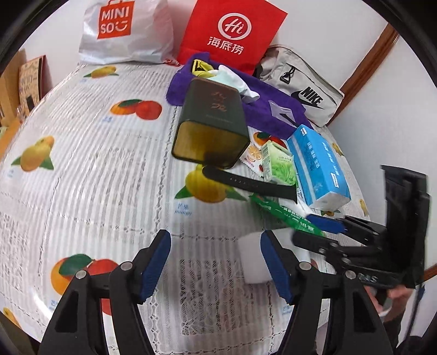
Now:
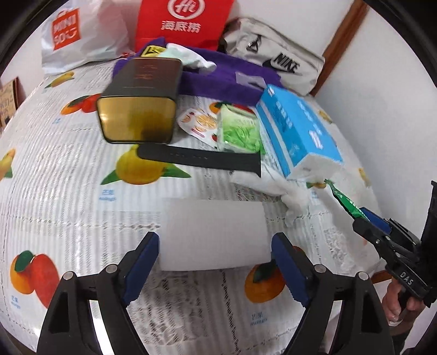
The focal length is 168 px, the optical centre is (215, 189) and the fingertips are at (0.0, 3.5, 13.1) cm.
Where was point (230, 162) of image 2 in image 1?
[275, 191]
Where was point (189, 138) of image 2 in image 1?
[242, 166]
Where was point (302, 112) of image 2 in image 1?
[326, 153]
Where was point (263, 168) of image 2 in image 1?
[297, 198]
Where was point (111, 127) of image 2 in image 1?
[184, 147]
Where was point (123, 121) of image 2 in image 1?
[198, 144]
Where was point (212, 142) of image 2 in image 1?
[259, 171]
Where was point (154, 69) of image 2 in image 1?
[225, 100]
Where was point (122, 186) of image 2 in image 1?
[195, 202]
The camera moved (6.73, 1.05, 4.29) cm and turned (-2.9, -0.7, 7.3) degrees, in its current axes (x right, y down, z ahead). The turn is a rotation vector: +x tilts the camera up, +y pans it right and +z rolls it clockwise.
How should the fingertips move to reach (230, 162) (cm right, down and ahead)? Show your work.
Match in image 1: (275, 191)
Lens distortion: small
Corrected for the turn = (275, 191) rotated by (2.9, 0.7, -7.3) degrees = (277, 175)
Disparity in x = 277 − 230 = 47 px
Pixels from centre = 277 − 215 = 62 px
Depth = (focal length × move right − pixels from centre × move ahead) / disparity = (168 × 6.73 − 62 × 4.29) / 47 = (1130.64 − 265.98) / 47 = 864.66 / 47 = 18.4 cm
Right of the camera = (x − centre x) × depth / focal length = (230 − 215) × 18.4 / 168 = 1.6 cm
Down from the camera = (y − centre y) × depth / focal length = (162 − 189) × 18.4 / 168 = -3.0 cm
Offset = (right, down, depth) − fingertips = (1.6, -3.0, 18.4) − (0.0, 3.5, 13.1) = (1.6, -6.5, 5.3) cm
Would closing now pinch that exact spot? no
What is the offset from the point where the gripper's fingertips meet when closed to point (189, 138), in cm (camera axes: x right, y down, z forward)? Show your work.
Match in image 1: (242, 166)
Lens distortion: small
Corrected for the turn = (242, 166) rotated by (2.9, 0.7, -7.3) degrees = (241, 154)
Disparity in x = 241 − 189 = 52 px
Pixels from centre = 241 − 215 = 26 px
Depth = (focal length × move right − pixels from centre × move ahead) / disparity = (168 × 6.73 − 26 × 4.29) / 52 = (1130.64 − 111.54) / 52 = 1019.1 / 52 = 19.6 cm
Right of the camera ≈ -3.2 cm
Down from the camera ≈ -6.3 cm
Offset = (right, down, depth) − fingertips = (-3.2, -6.3, 19.6) − (0.0, 3.5, 13.1) = (-3.2, -9.8, 6.5) cm
Would closing now pinch that exact spot? no
